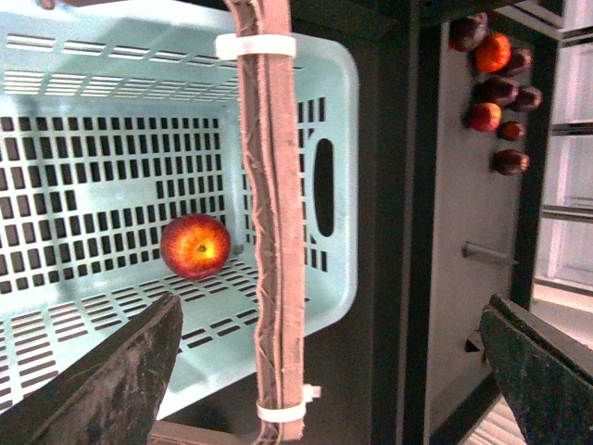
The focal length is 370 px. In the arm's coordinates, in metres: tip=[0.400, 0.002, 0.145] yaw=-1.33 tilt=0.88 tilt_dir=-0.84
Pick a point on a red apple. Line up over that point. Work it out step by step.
Red apple: at (196, 247)
Spot straight below the gripper: (15, 201)
Offset right in the picture ≈ 0.151 m
Offset up in the picture ≈ -0.055 m
Picture right, in the arm's axes = (cos(yaw), sin(yaw)) = (cos(-1.33), sin(-1.33)) = (0.238, -0.971)
Picture up, in the arm's axes = (-sin(yaw), cos(yaw)) = (0.971, 0.238)
Move = offset right · picture right + offset up · picture up = 0.151 · (0.238, -0.971) + (-0.055) · (0.971, 0.238) = (-0.017, -0.160) m
New position = tip + move = (0.400, 0.002) + (-0.017, -0.160) = (0.383, -0.158) m
Length of the move = √((-0.017)² + (-0.160)²) = 0.161 m
Lined up before the move (within 0.02 m)? 0.161 ≥ 0.02, so no
